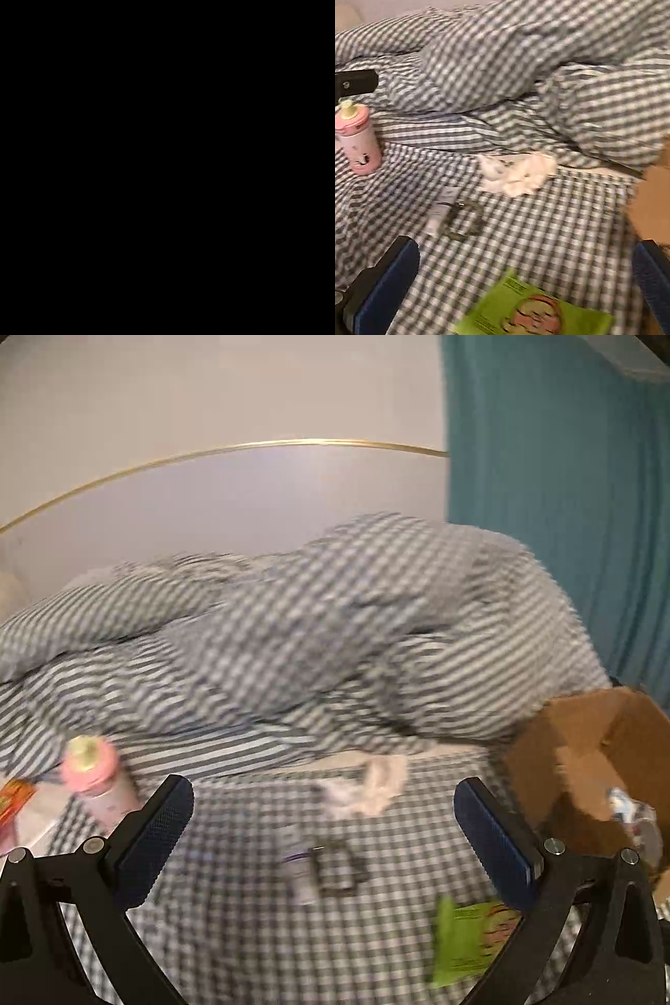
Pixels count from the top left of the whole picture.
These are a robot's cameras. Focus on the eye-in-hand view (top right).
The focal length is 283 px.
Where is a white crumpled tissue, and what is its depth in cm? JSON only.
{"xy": [520, 173], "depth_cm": 46.7}
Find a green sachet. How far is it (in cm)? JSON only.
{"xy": [534, 328], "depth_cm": 25.9}
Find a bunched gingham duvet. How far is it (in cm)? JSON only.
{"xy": [573, 56], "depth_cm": 43.7}
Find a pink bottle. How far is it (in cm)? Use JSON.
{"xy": [358, 140], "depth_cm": 50.7}
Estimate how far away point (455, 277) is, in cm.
34.7
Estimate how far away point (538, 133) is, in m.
0.559
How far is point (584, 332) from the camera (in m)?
0.255
